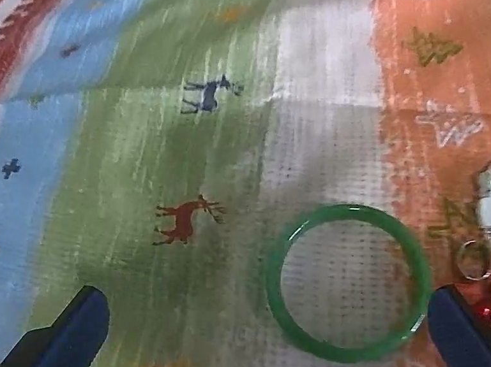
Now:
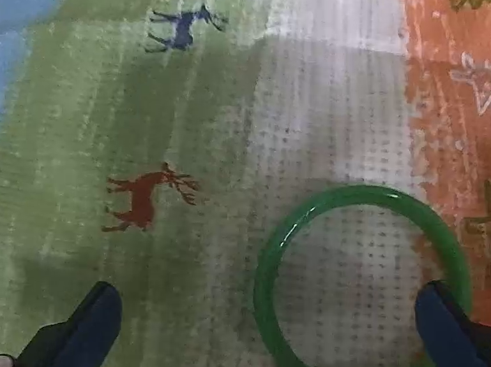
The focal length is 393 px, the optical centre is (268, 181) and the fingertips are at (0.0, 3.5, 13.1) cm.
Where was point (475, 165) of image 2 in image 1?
[436, 186]
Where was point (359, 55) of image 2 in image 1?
[344, 109]
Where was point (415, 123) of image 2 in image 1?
[386, 158]
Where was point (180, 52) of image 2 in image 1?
[208, 113]
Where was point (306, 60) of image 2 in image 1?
[303, 116]
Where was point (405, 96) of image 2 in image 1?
[379, 138]
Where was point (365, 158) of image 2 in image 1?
[348, 186]
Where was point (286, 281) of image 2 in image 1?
[289, 275]
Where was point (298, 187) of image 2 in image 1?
[298, 209]
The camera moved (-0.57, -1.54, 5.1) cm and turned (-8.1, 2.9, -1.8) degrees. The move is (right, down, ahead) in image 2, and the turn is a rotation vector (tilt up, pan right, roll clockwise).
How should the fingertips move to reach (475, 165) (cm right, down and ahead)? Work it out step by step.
Match in image 1: (436, 186)
Lens distortion: too large to triangulate
Depth ≈ 14.0 cm
Right of the camera ≈ 8.2 cm
Down from the camera ≈ -0.7 cm
Offset = (right, down, depth) - fingertips = (8.2, -0.7, 14.0) - (0.0, 3.5, 13.1) = (8.2, -4.2, 0.9) cm
Between the fingers? no
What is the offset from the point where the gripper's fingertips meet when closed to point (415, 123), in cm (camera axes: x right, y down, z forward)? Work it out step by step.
Match in image 1: (386, 158)
Lens distortion: small
With the camera's turn undone = (386, 158) rotated by (8.1, -2.9, 1.8) degrees = (368, 106)
Parallax in x = 368 - 415 = -47 px
Pixels from centre = 368 - 268 = 100 px
Depth = (focal length * move right - pixels from centre * move ahead) / parallax = (393 * (-0.57) - 100 * 5.1) / (-47) = (-224.01 - 510) / (-47) = -734.01 / (-47) = 15.6 cm
Right of the camera ≈ 6.2 cm
Down from the camera ≈ -2.4 cm
Offset = (right, down, depth) - fingertips = (6.2, -2.4, 15.6) - (0.0, 3.5, 13.1) = (6.2, -5.9, 2.5) cm
Between the fingers? no
